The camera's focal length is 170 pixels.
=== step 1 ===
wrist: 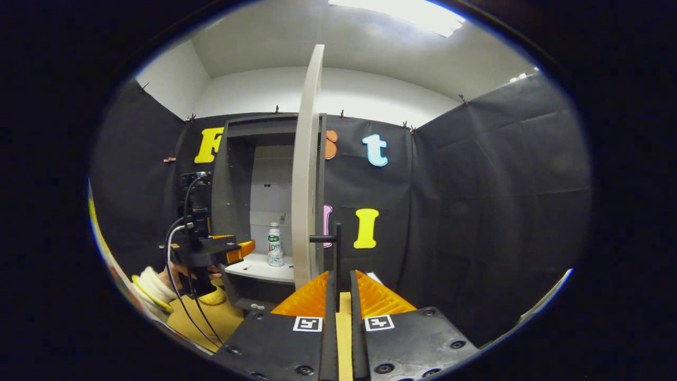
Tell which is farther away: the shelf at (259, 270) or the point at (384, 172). The point at (384, 172)
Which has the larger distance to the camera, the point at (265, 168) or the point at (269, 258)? The point at (265, 168)
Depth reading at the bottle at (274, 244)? Roughly 54 cm
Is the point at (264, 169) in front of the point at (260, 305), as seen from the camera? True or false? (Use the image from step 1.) False
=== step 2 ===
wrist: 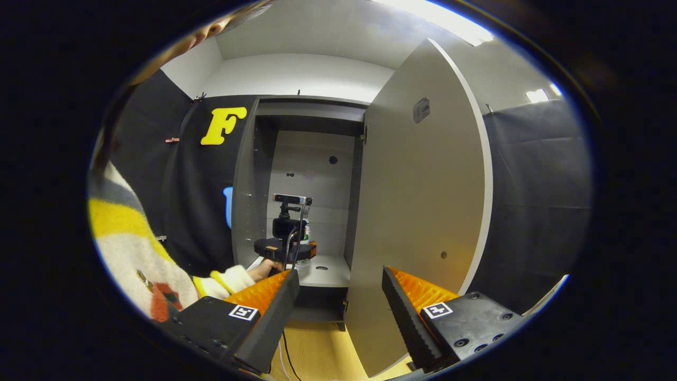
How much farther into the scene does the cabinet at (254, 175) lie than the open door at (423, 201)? Roughly 28 cm
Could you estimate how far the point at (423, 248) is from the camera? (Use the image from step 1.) Roughly 78 cm
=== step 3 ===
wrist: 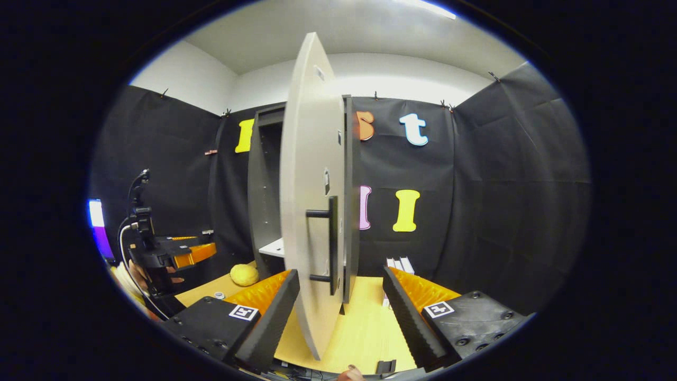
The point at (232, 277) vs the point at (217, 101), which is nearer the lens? The point at (232, 277)
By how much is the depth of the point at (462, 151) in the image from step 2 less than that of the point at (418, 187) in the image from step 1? 75 cm
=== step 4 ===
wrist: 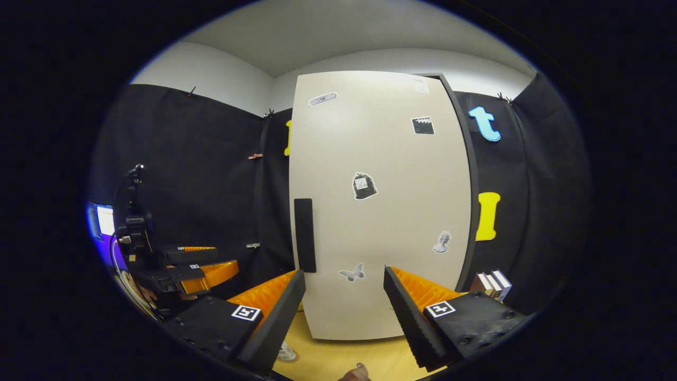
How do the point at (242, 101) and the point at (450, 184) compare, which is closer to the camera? The point at (450, 184)
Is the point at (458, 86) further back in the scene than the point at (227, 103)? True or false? False
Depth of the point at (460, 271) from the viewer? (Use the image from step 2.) Roughly 11 cm
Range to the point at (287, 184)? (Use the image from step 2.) Roughly 62 cm
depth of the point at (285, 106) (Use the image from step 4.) Roughly 115 cm
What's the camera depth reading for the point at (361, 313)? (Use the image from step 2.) Roughly 29 cm
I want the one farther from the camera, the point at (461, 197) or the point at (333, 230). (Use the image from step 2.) The point at (333, 230)
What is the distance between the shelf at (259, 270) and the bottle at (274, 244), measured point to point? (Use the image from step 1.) Roughly 12 cm
